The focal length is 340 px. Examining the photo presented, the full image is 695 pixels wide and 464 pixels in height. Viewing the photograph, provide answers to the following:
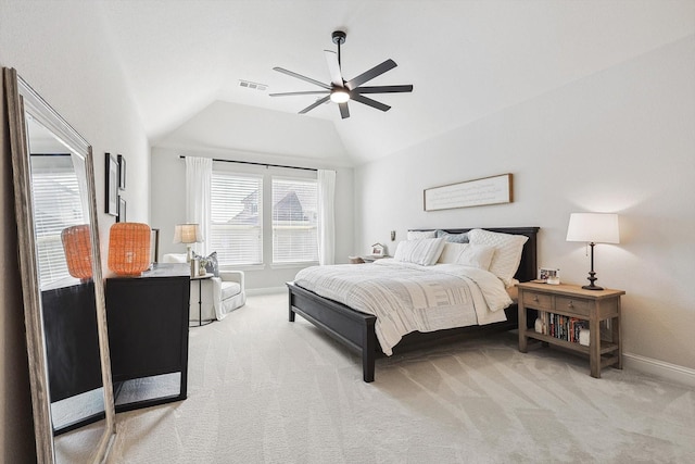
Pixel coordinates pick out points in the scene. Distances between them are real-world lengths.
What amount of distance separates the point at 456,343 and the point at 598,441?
168 cm

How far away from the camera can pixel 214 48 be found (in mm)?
3383

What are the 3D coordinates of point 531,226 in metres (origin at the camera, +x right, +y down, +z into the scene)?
(2.07, -0.06, 3.78)

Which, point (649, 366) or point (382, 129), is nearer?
point (649, 366)

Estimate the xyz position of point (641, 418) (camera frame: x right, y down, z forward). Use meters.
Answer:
(1.81, 1.15, 2.07)

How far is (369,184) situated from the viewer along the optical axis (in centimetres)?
680

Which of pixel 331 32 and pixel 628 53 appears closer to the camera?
pixel 628 53

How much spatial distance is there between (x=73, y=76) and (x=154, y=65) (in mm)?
1659

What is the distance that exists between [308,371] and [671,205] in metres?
3.21

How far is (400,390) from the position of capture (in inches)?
97.2

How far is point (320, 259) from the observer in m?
6.82

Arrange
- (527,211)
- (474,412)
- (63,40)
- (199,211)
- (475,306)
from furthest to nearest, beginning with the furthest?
(199,211), (527,211), (475,306), (474,412), (63,40)

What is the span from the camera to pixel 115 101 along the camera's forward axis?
2.77m

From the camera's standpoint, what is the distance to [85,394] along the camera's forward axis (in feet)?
5.27

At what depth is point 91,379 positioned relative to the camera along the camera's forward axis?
1.68 m

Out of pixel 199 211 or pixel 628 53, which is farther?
pixel 199 211

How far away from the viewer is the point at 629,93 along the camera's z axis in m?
2.92

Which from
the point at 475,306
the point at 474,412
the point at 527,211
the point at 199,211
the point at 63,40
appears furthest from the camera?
the point at 199,211

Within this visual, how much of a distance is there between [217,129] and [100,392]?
479cm

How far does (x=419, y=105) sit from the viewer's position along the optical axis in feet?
15.5

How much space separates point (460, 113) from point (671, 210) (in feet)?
8.21

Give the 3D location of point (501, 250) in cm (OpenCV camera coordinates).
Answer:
(171, 21, 374)

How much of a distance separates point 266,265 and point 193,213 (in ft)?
5.24
